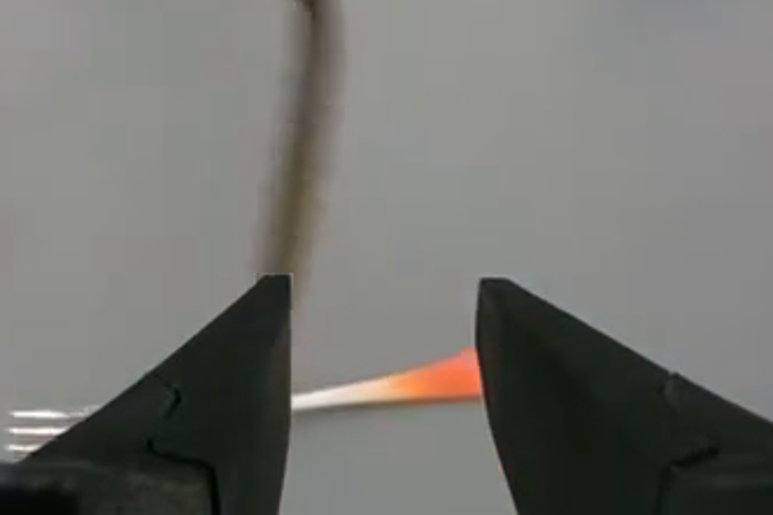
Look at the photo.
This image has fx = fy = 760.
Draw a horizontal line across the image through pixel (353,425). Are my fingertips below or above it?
The fingertips appear above pixel (353,425) in the image.
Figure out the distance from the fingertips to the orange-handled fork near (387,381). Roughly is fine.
About 16 centimeters straight-line.
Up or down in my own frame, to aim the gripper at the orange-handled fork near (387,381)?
Move down.
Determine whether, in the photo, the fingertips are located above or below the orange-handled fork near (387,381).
The fingertips appear above the orange-handled fork near (387,381) in the photo.
